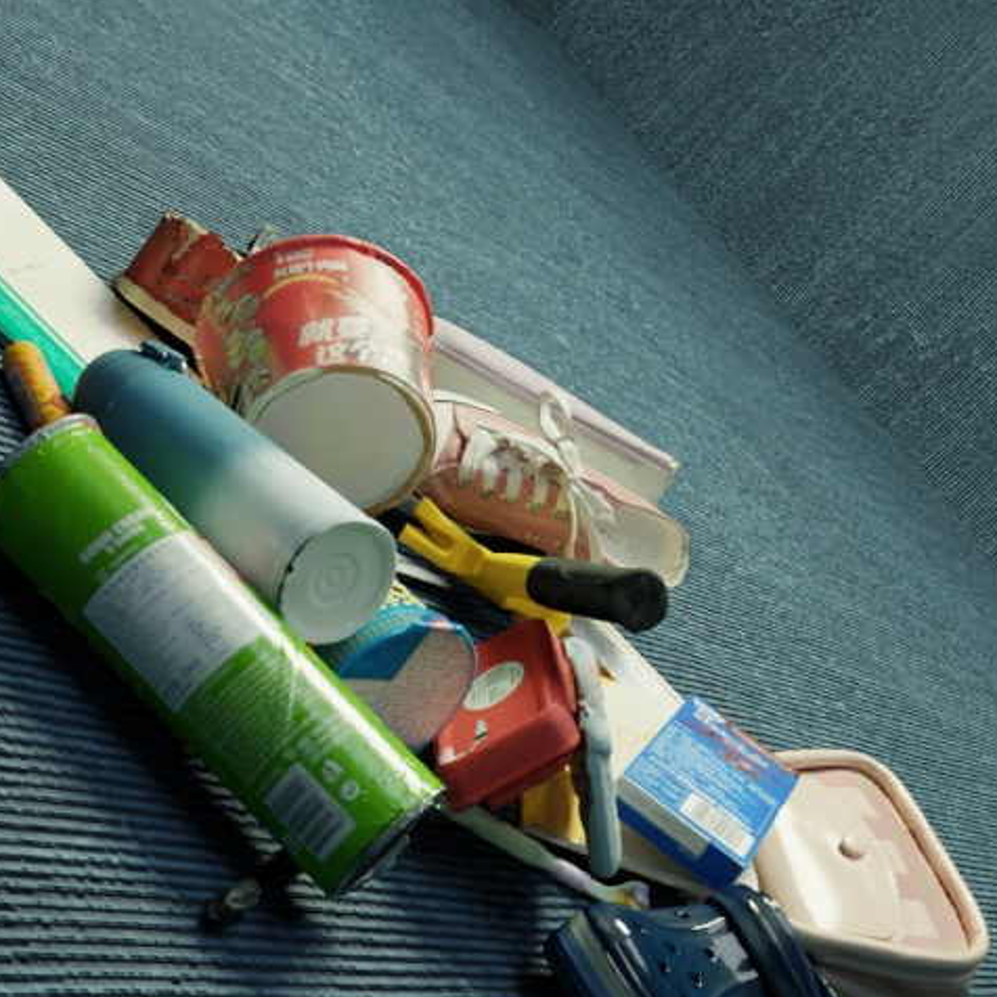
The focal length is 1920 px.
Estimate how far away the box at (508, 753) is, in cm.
101.0
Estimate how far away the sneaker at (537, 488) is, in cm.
123.2
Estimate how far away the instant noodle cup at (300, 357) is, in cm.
106.3
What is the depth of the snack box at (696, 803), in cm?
110.7
